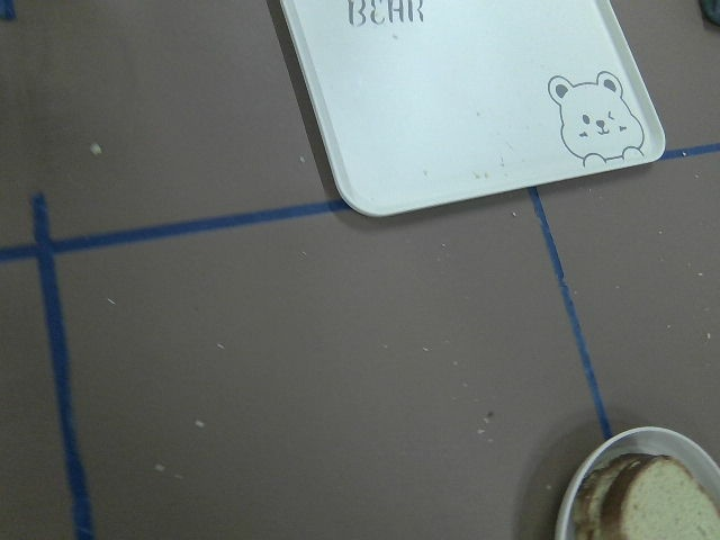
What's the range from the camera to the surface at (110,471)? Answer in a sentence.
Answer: The surface at (110,471) appears at a camera distance of 32.2 cm.
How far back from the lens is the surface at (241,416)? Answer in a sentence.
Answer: The surface at (241,416) appears at a camera distance of 35.6 cm.
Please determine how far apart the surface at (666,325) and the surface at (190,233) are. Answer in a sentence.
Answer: The direct distance between the surface at (666,325) and the surface at (190,233) works out to 44.9 cm.
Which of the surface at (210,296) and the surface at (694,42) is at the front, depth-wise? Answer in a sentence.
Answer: Of the surface at (210,296) and the surface at (694,42), the lower depth value goes to the surface at (210,296).
